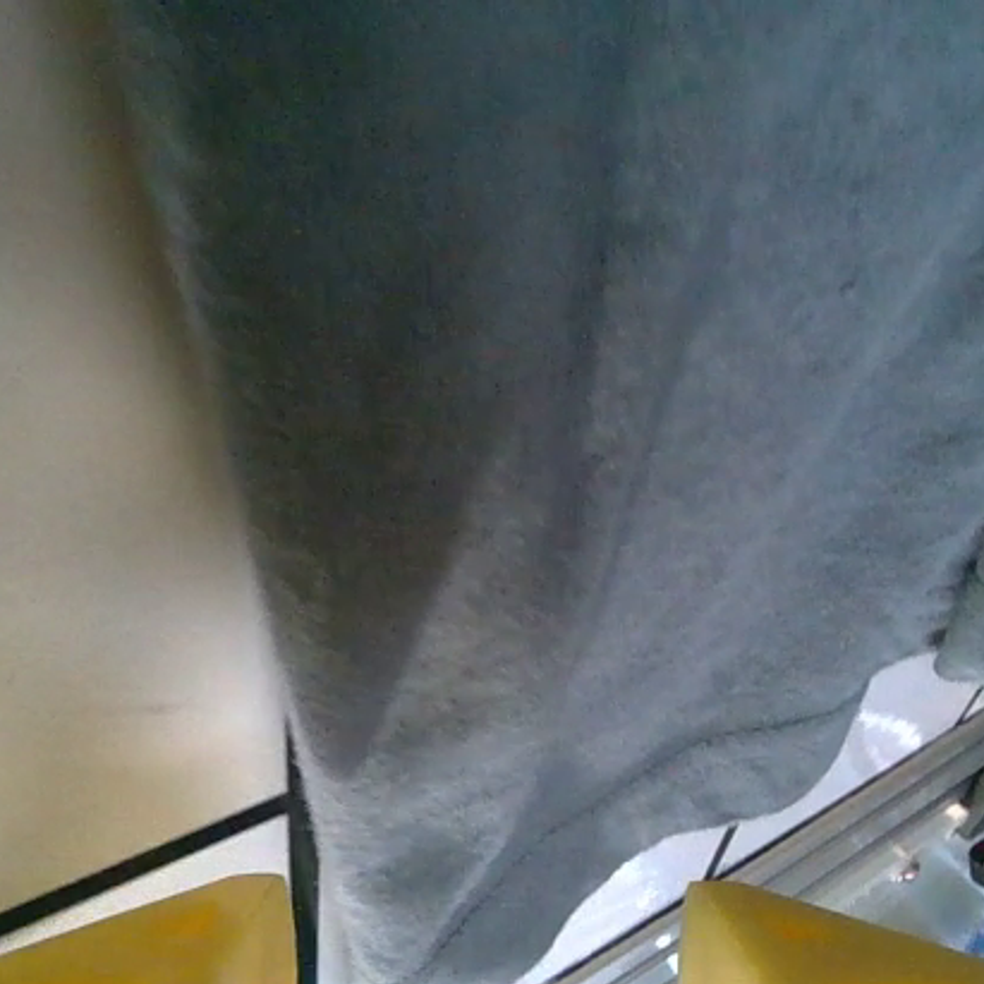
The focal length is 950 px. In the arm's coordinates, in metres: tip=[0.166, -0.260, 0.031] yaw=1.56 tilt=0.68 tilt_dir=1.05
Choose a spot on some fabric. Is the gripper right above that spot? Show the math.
Fabric: pixel (685, 360)
Spot straight below the gripper: (405, 817)
Offset right in the image ≈ 0.035 m
Offset up in the image ≈ 0.044 m
Image right, in the arm's axes = (cos(yaw), sin(yaw)) = (cos(1.56), sin(1.56)) = (0.011, 1.000)
Image up, in the arm's axes = (-sin(yaw), cos(yaw)) = (-1.000, 0.011)
Move = offset right · image right + offset up · image up = 0.035 · (0.011, 1.000) + 0.044 · (-1.000, 0.011) = (-0.044, 0.035) m
Goal = tip + move = (0.166, -0.260) + (-0.044, 0.035) = (0.122, -0.225) m
Length of the move = √((-0.044)² + 0.035²) = 0.056 m
Lined up (within 0.02 m)? 0.056 ≥ 0.02, so no
